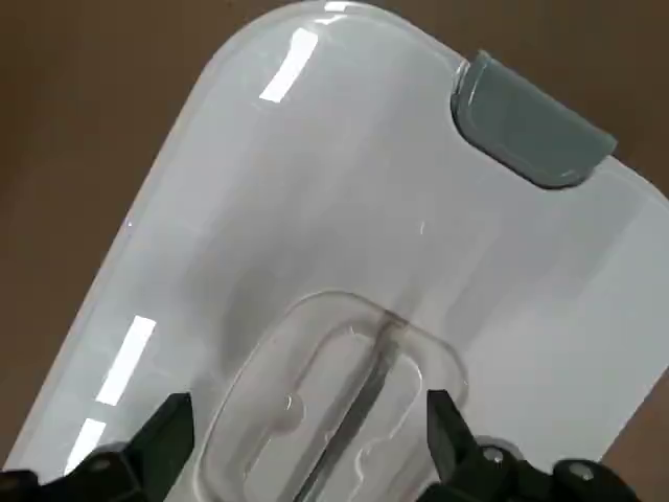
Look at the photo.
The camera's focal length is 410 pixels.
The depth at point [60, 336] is 32 centimeters.
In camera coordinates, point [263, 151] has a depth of 15 centimeters.
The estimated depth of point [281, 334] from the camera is 17 centimeters.
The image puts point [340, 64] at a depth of 15 centimeters.
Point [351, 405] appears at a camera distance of 18 centimeters.
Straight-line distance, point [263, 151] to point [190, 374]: 10 centimeters.
